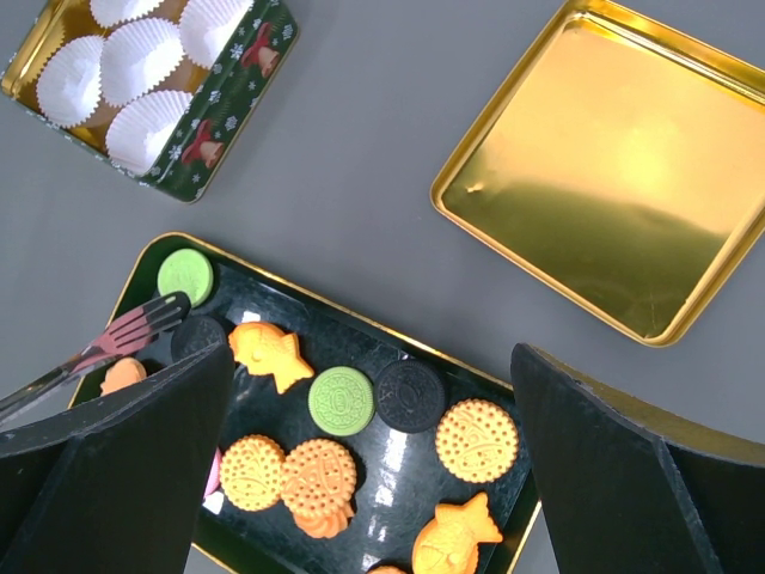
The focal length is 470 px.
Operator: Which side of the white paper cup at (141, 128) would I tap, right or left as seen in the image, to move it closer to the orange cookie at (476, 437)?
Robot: Left.
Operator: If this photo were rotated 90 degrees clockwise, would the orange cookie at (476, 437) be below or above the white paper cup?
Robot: Below.
